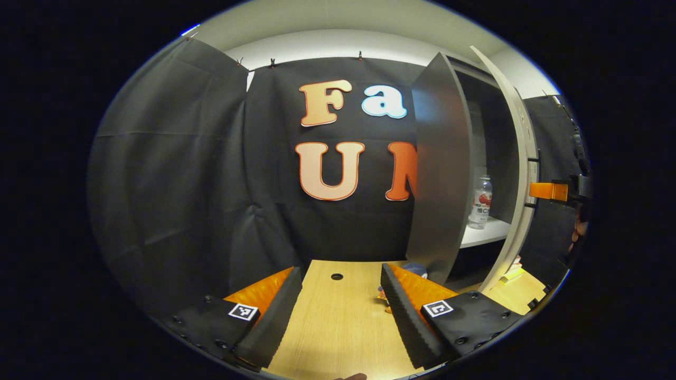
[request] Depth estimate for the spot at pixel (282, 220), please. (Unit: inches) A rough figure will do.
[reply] 35
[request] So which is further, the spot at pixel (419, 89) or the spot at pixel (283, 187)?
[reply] spot at pixel (283, 187)
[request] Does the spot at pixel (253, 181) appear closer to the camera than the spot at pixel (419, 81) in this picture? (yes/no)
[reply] No
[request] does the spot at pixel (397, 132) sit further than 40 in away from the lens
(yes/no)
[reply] No
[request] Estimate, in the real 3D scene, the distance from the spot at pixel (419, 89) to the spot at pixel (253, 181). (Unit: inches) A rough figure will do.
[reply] 35
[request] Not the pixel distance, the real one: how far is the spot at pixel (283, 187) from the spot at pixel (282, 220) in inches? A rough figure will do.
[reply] 8
